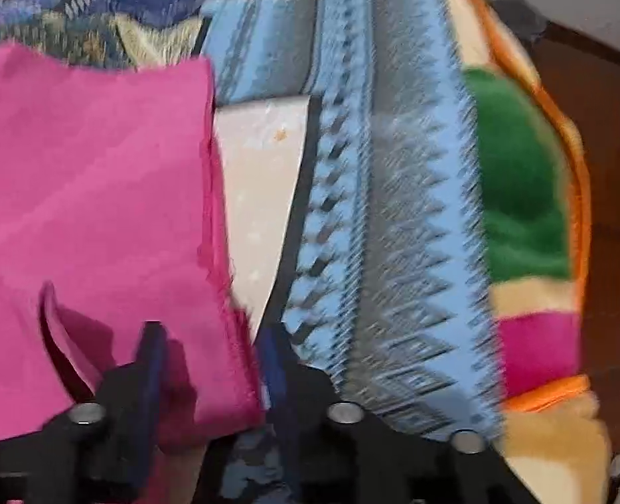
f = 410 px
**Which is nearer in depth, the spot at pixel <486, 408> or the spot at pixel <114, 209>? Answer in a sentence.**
I'd say the spot at pixel <486, 408>.

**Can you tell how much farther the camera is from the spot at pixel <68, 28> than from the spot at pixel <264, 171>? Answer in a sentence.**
My estimate is 4.5 cm.

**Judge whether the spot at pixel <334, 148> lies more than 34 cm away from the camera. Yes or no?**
no

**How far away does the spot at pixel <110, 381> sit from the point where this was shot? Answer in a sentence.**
Its depth is about 8.4 cm.

